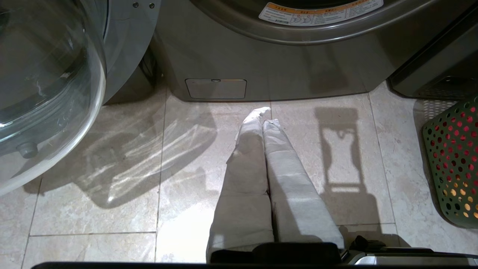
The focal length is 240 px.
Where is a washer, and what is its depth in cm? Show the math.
Location: (283, 63)
Endpoints: (154, 50), (418, 50)
Size in pixels = 418 - 154 = 264 px
Real size ≈ 62.6 cm
Distance from the camera = focal length × real size / size in pixels = 240 × 62.6 / 264 = 56.9 cm
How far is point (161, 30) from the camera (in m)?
0.46
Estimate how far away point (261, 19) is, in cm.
48.7
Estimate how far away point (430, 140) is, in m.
0.71
